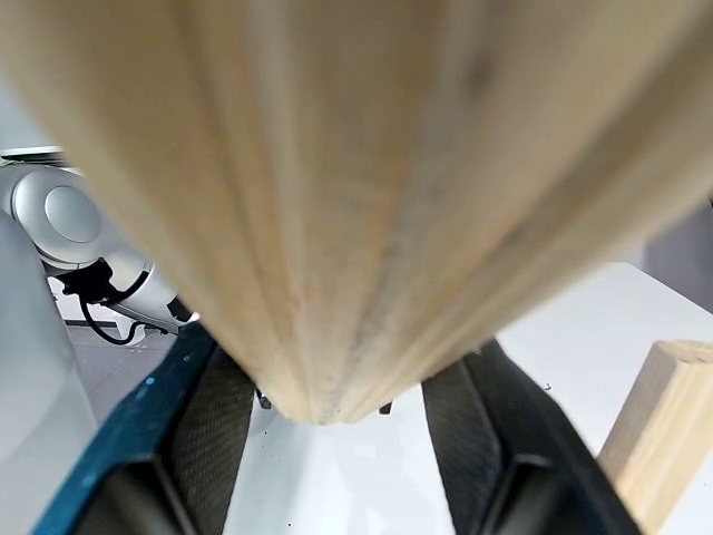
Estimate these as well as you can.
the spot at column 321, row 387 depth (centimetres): 7.7
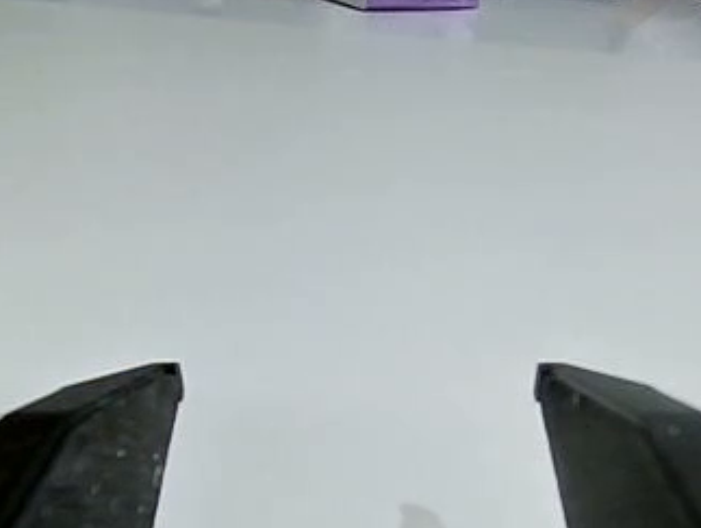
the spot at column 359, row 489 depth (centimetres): 11.7
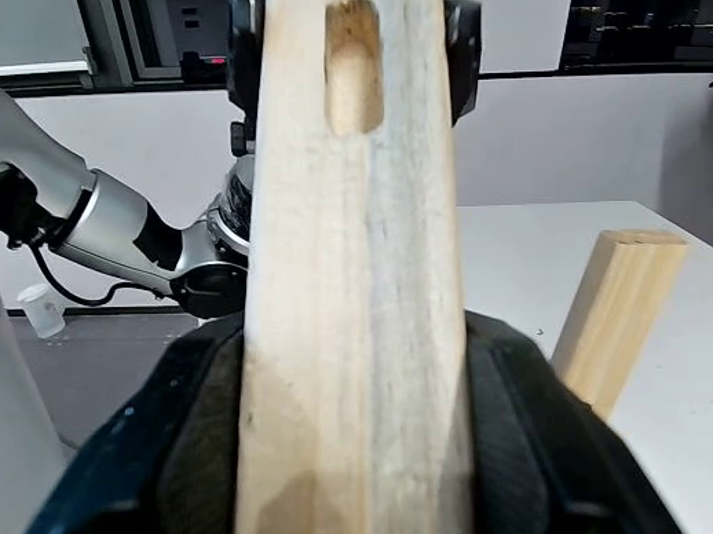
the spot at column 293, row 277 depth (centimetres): 7.9
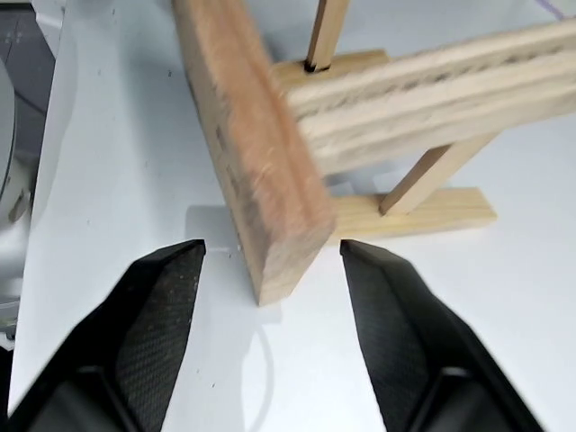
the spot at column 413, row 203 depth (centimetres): 21.2
